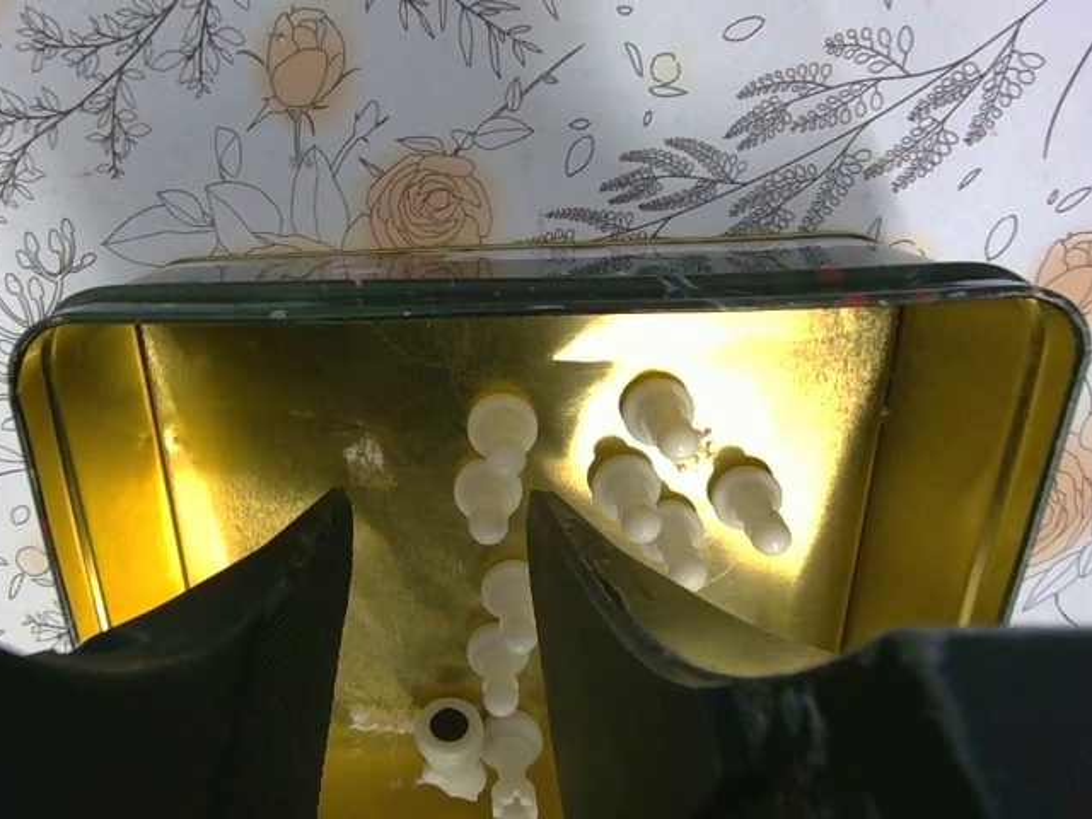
> Camera-to-small cream pawn seen at [748, 495] range (meters)?
0.167 meters
> What would you say the width of the small cream pawn seen at [748, 495] is (meters)?
0.014 meters
